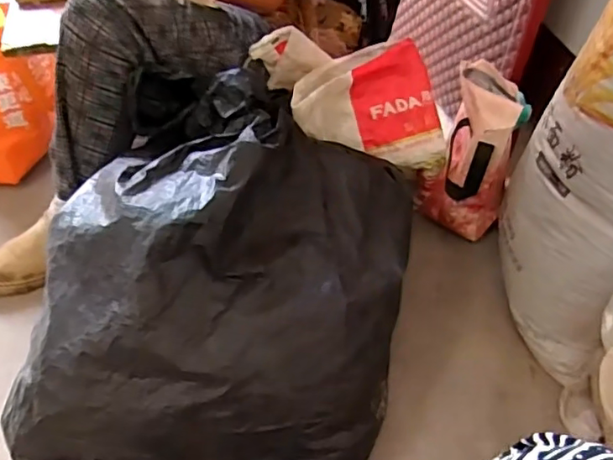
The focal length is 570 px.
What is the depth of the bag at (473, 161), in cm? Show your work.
Opposite edges: (502, 74), (447, 229)
Real span ≈ 28.4 cm
Apparent span = √((502 - 447)² + (229 - 74)²) = 164 px
Distance = focal length · real span / apparent span = 570 · 28.4 / 164 = 98.7 cm
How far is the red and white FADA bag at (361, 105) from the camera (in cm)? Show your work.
Opposite edges: (250, 48), (442, 160)
Real span ≈ 35.9 cm
Apparent span = √((442 - 250)² + (160 - 48)²) = 222 px
Distance = focal length · real span / apparent span = 570 · 35.9 / 222 = 92.2 cm
